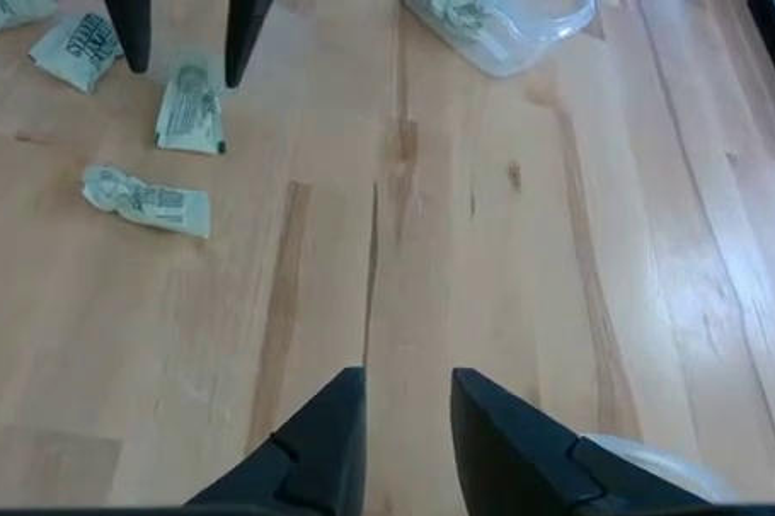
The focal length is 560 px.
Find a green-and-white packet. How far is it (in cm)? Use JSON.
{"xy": [154, 205], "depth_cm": 23.7}
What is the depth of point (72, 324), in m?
0.21
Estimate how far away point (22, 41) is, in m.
0.26
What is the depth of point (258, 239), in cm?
25.2
